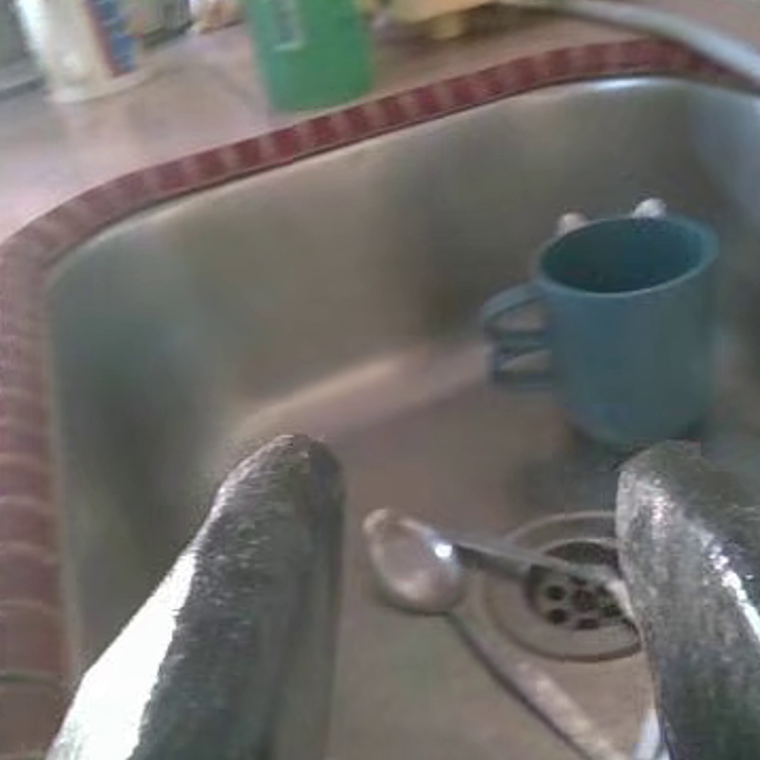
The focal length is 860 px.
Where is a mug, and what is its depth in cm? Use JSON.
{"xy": [625, 357], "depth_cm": 38.6}
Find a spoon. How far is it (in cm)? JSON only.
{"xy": [421, 563], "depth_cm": 38.9}
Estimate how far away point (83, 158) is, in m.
0.461
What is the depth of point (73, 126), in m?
0.530
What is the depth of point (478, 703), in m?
0.327
